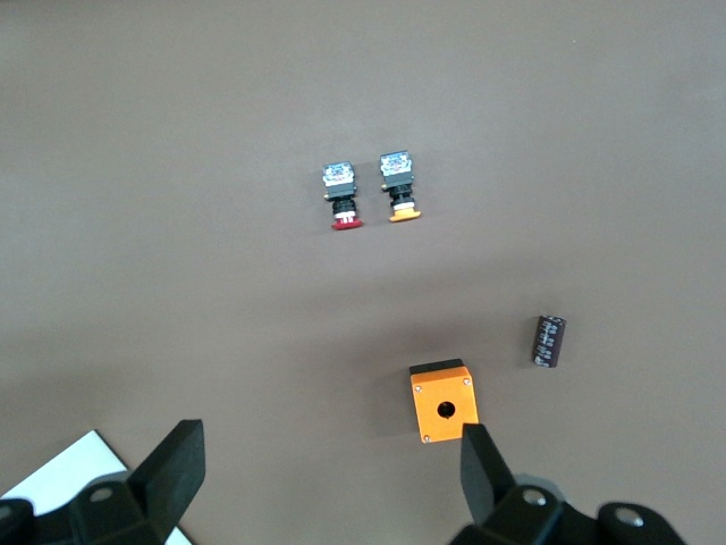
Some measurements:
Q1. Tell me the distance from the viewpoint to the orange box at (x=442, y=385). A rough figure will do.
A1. 21 in

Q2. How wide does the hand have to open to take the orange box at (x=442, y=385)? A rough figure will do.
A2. 3 in

